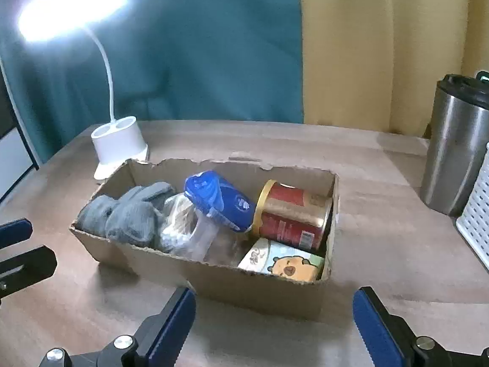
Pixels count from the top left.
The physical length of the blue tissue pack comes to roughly 0.073 meters.
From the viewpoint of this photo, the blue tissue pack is 0.226 meters away.
